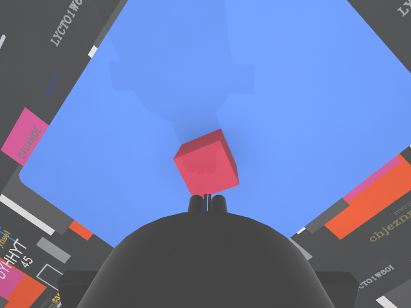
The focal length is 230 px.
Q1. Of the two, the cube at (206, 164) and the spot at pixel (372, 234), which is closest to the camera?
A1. cube at (206, 164)

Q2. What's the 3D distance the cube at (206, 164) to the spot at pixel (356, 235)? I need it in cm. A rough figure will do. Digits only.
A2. 16

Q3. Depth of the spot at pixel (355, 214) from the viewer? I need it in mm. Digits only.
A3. 200

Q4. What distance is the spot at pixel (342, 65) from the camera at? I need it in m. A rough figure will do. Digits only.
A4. 0.16

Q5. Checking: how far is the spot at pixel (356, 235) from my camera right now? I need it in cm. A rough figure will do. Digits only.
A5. 21

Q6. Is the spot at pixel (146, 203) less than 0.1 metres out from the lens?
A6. no

